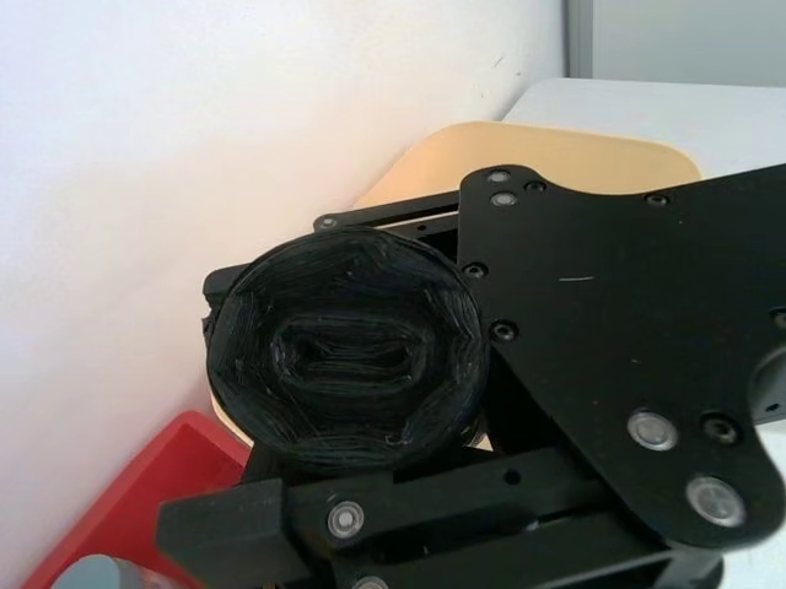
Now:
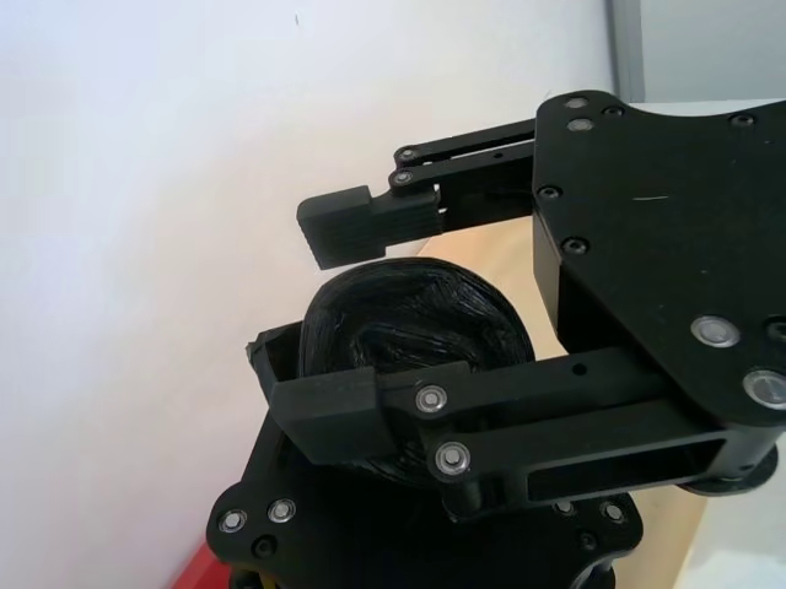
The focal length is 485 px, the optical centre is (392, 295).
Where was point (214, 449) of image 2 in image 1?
[145, 371]
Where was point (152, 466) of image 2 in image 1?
[80, 380]
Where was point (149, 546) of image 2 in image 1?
[73, 459]
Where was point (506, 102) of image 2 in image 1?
[460, 63]
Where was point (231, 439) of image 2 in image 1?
[163, 363]
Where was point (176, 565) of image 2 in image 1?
[101, 480]
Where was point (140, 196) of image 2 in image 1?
[76, 103]
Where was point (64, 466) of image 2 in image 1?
out of view
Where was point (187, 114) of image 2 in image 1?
[130, 24]
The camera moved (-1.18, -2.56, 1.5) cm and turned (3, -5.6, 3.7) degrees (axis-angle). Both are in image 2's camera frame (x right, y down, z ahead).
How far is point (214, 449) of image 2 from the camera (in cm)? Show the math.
Match in image 1: (145, 371)
Lens distortion: small
With the camera's turn undone = (145, 371) rotated by (-3, 5.6, -3.7) degrees = (206, 407)
Parallax in y = 407 − 449 = -42 px
Pixels from centre = 407 − 295 = 112 px
Depth = (focal length × move down − pixels from centre × move ahead) / parallax = (485 × (-2.56) − 112 × 1.5) / (-42) = (-1241.6 − 168) / (-42) = -1409.6 / (-42) = 33.6 cm
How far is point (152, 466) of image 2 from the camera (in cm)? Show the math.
Match in image 1: (80, 380)
Lens distortion: small
With the camera's turn undone = (80, 380) rotated by (-3, 5.6, -3.7) degrees = (147, 419)
Parallax in y = 419 − 466 = -47 px
Pixels from centre = 419 − 295 = 124 px
Depth = (focal length × move down − pixels from centre × move ahead) / parallax = (485 × (-2.56) − 124 × 1.5) / (-47) = (-1241.6 − 186) / (-47) = -1427.6 / (-47) = 30.4 cm
